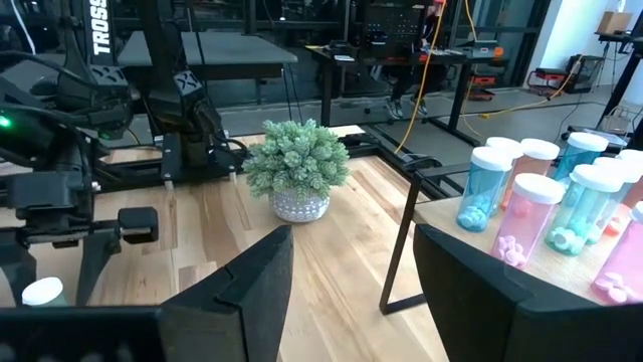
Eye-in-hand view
The distance from the gripper fingertips to the pink medicine bottle @ <541, 151> is what? Answer in a sentence. From the end effector fingertips to the pink medicine bottle @ <541, 151> it is 8.2 inches.
What's the range from the camera to the plant? Answer in a sentence. The image puts the plant at a depth of 16.4 inches.
